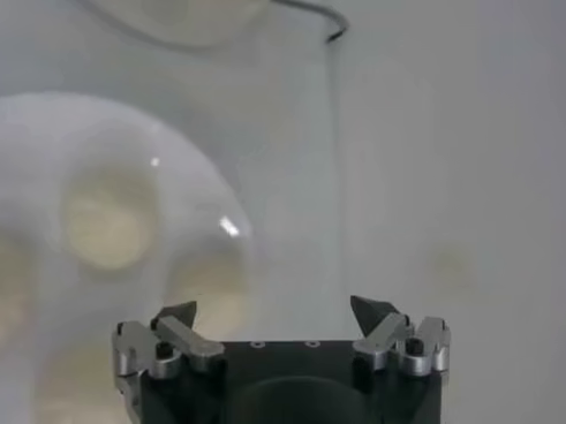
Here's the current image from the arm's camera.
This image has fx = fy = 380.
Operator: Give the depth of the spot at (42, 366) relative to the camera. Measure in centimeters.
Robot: 25.8 cm
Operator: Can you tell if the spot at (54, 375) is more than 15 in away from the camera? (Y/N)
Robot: N
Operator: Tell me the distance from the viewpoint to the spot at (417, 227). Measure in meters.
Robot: 0.467 m
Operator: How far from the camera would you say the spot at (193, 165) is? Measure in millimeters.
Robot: 354 mm
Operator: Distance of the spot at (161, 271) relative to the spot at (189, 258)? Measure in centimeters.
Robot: 3.0 cm
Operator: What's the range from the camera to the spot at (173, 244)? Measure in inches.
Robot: 13.6 in
